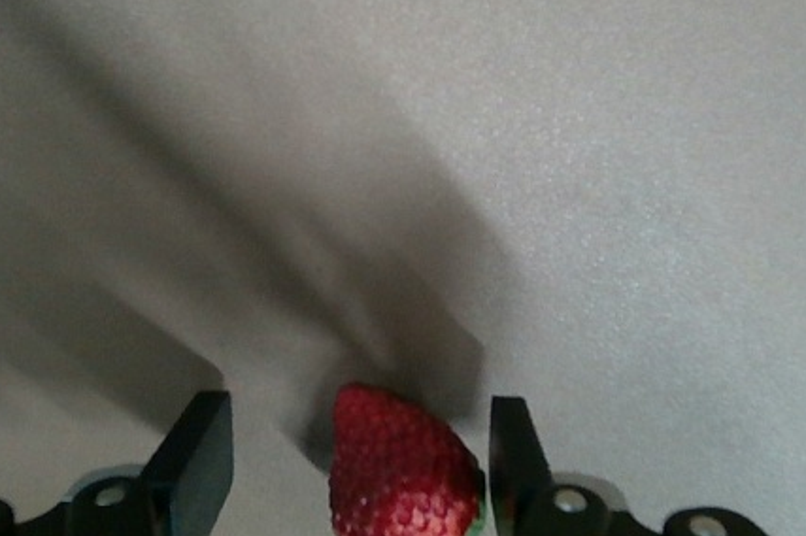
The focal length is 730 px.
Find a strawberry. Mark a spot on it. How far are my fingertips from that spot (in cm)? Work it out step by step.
Where the fingertips would meet: pixel (360, 458), depth ≈ 16.4 cm
Strawberry: pixel (406, 484), depth ≈ 13.4 cm
Forward = object depth - fingertip depth = 13.4 - 16.4 = -3.0 cm
Right of the fingertips ≈ 1.0 cm
Down from the fingertips ≈ -0.7 cm
Distance = sqrt(forward^2 + right^2 + down^2) = sqrt((-3.0)^2 + 1.0^2 + (-0.7)^2) = 3.2 cm
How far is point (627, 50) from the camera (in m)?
0.141
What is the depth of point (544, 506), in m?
0.114
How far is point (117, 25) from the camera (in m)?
0.130
